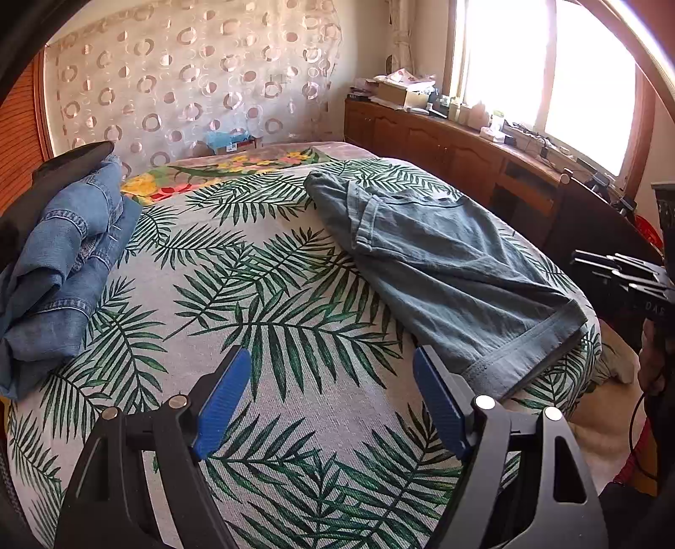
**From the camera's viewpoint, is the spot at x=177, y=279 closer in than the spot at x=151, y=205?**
yes

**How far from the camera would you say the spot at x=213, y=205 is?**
I'd estimate 306 mm.

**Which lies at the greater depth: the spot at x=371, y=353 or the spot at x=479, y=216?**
The more distant is the spot at x=479, y=216.

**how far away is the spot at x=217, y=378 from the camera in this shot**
It's about 85 mm away.

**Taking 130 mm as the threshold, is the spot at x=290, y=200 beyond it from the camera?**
yes

